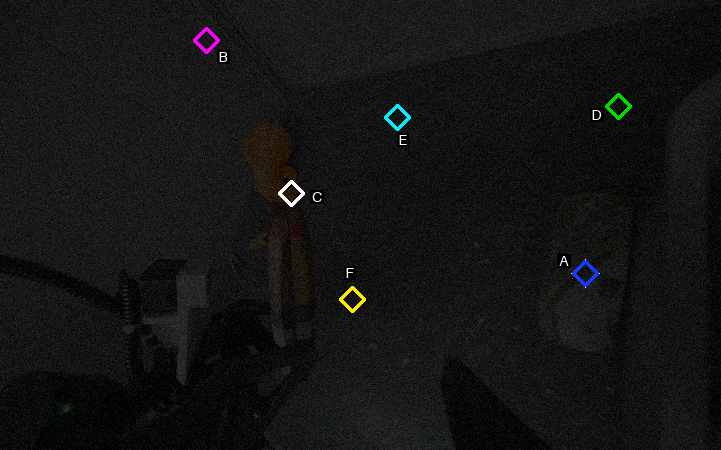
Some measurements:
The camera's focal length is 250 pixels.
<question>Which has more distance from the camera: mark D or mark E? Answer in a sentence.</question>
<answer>Mark E is the more distant one.</answer>
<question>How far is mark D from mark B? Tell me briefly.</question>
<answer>Around 81.5 cm.</answer>
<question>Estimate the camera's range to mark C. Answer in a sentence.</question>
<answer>That's 57.4 cm.</answer>
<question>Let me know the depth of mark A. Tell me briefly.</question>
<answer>About 25.6 cm.</answer>
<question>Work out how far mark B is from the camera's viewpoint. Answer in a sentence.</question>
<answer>Its depth is about 63.1 cm.</answer>
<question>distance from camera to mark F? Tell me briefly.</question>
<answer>Roughly 42.7 cm.</answer>
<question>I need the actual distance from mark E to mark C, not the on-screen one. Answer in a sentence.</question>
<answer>The distance is about 27.3 cm.</answer>
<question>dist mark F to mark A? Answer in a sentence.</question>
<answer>I'd say 29.9 cm.</answer>
